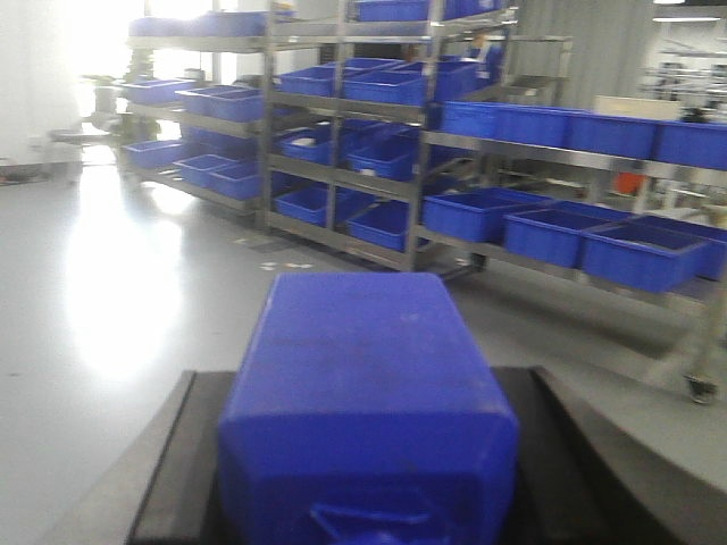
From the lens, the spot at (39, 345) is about 2077 millimetres away.
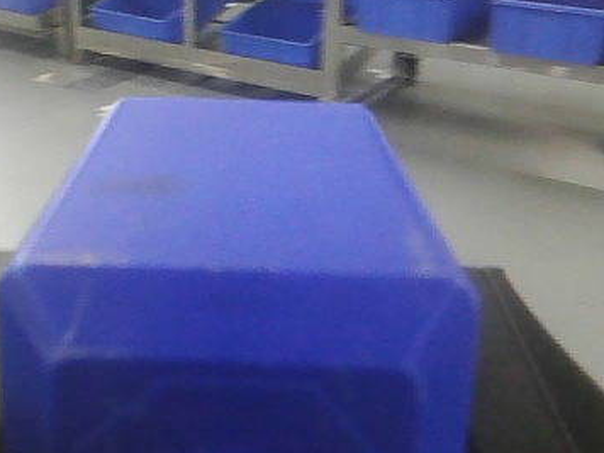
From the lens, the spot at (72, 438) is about 79 millimetres away.
